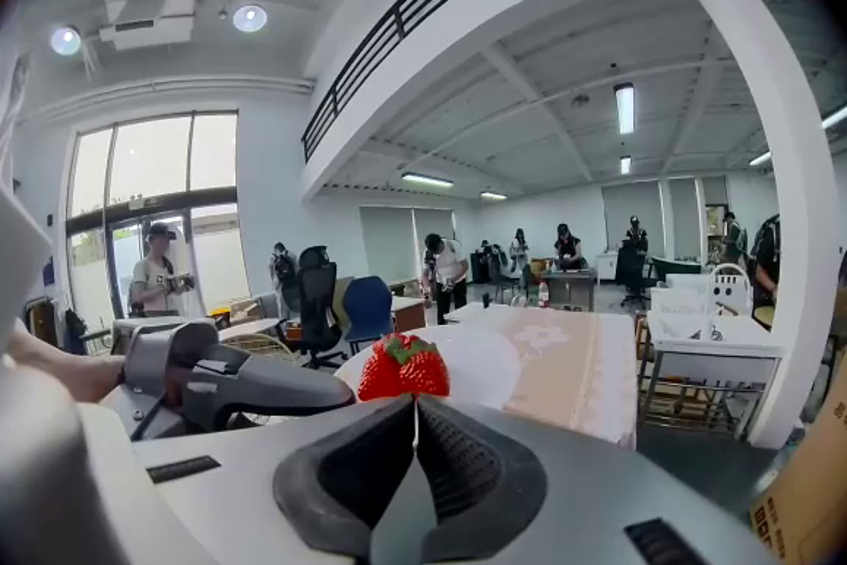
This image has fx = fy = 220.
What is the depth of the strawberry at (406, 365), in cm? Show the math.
Actual span: about 5.8 cm
Edges: (363, 368), (445, 363)
Span in pixels = sqrt((445 - 363)^2 + (368 - 363)^2) = 82 px
Depth = focal length * actual span / span in pixels = 220 * 5.8 / 82 = 15.6 cm
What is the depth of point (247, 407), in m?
0.104
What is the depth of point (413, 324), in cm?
236.6
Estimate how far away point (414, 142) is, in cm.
290.1
